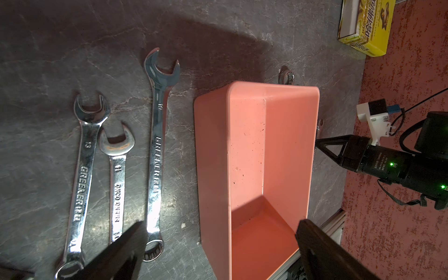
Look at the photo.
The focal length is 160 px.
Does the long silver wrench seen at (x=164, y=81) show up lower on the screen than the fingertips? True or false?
false
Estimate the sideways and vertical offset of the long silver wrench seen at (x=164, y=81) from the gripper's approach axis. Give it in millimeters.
left: 65, up: 62
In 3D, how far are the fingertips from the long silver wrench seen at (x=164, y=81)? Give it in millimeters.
152
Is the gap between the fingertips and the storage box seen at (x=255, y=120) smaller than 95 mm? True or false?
false
